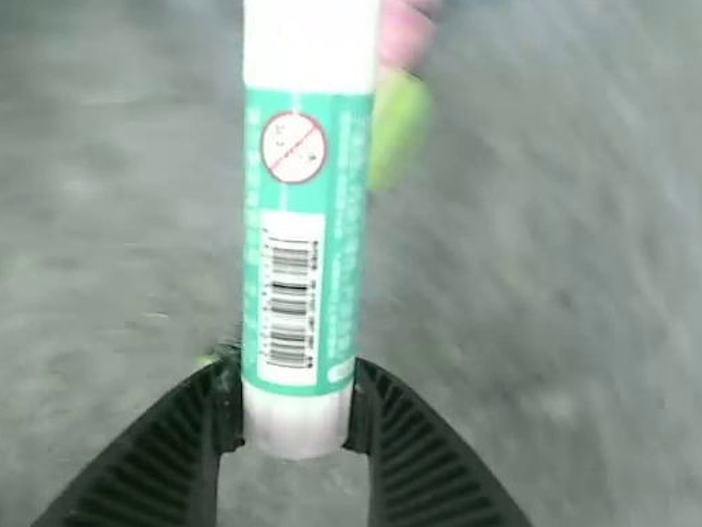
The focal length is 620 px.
how far is it the spot at (545, 223) to the glue stick at (301, 223)
Tell me briefly.
About 0.149 meters apart.
Distance, the spot at (641, 112) to the spot at (408, 440)? Tell me briefly.
Straight line: 0.181 meters.
Is the glue stick at (301, 223) farther from the camera than the spot at (545, 223), or is it the other way around? Tell me briefly.
The farther one is the spot at (545, 223).
Are the camera and the spot at (275, 66) separated by more than 0.06 meters? True or false?
True.
Which is the closer of the two, the spot at (101, 393) or the spot at (408, 440)? Tell me briefly.
The closer one is the spot at (408, 440).
If you measured straight from the spot at (422, 482) to the spot at (19, 223) with a ruler, what would you get? Tell me briefly.
My estimate is 0.157 meters.
I want to know how far the spot at (641, 112) is from the camera. Tell me briefly.
I'd estimate 0.230 meters.
